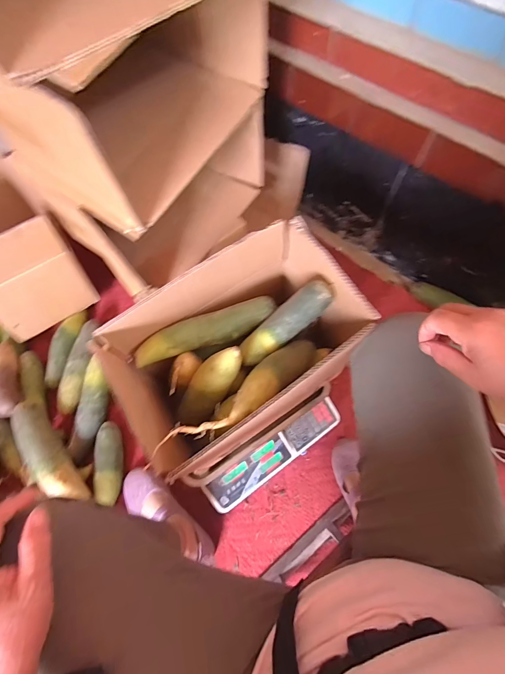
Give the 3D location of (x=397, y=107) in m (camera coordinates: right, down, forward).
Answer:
(0.260, -0.410, 0.608)

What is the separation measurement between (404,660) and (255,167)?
766 mm

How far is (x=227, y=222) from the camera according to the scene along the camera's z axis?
0.749 m

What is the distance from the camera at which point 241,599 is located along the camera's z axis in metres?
0.390

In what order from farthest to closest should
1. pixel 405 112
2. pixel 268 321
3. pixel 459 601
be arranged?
pixel 405 112
pixel 268 321
pixel 459 601

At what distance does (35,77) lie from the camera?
0.319 m

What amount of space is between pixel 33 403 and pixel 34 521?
531 mm

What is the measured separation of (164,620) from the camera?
0.341 m

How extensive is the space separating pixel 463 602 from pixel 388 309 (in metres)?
0.727

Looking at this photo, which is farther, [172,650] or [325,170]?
[325,170]

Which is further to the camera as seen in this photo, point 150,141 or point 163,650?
point 150,141

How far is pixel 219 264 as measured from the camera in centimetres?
49.5

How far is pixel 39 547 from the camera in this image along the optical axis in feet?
0.871

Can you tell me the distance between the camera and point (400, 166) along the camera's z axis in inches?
27.63

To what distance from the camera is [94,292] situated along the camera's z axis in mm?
860

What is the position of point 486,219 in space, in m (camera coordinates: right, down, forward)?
(0.504, -0.253, 0.728)

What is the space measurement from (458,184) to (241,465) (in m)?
0.681

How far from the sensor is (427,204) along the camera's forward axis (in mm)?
805

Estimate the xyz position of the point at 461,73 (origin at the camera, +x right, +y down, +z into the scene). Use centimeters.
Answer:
(31.5, -39.6, 51.2)

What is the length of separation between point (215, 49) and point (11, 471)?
890 millimetres

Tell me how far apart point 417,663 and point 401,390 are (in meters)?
0.236

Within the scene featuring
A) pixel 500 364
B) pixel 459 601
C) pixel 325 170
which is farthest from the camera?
pixel 325 170

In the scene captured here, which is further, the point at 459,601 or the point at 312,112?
the point at 312,112
